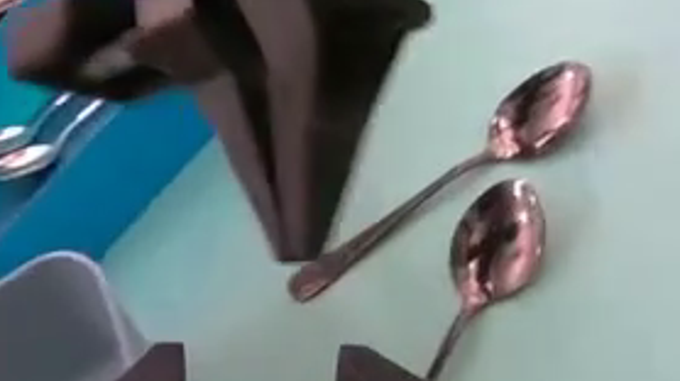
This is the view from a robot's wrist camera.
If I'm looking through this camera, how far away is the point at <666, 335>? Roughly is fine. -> Seen from the camera, the point at <666, 335> lies at a depth of 13 inches.
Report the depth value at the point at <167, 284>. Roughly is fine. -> The point at <167, 284> sits 17 inches from the camera.
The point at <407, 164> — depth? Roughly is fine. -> The picture puts the point at <407, 164> at a depth of 17 inches.
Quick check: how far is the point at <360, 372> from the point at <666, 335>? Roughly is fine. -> The direct distance between the point at <360, 372> and the point at <666, 335> works out to 10 inches.
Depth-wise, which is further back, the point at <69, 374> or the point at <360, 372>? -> Comparing the point at <69, 374> with the point at <360, 372>, the object at greater depth is the point at <69, 374>.
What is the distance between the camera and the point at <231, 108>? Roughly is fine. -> The range from the camera to the point at <231, 108> is 9 inches.
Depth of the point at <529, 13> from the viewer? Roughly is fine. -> In this image, the depth of the point at <529, 13> is roughly 18 inches.
